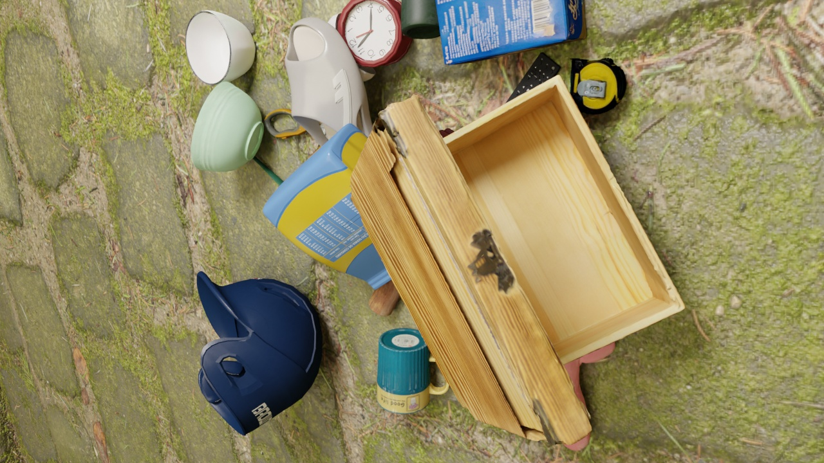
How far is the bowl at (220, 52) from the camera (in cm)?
96.8
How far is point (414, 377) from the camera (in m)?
0.87
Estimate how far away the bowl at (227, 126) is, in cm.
96.6
